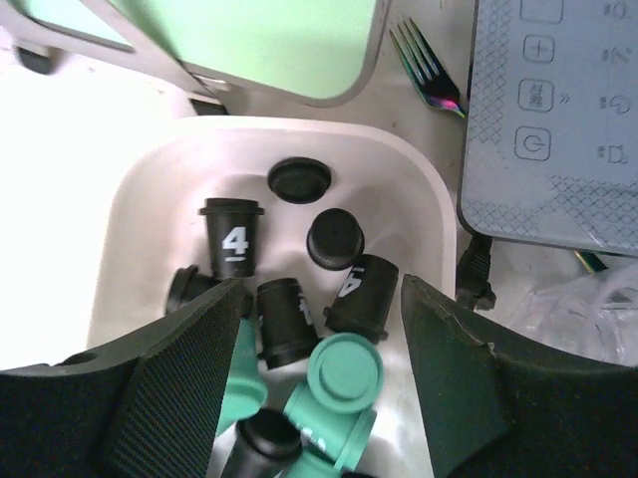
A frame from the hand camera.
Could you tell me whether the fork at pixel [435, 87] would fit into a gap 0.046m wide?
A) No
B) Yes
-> B
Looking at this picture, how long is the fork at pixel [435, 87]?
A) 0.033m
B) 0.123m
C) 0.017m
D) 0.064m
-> D
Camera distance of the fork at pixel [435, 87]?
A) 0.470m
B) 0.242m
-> B
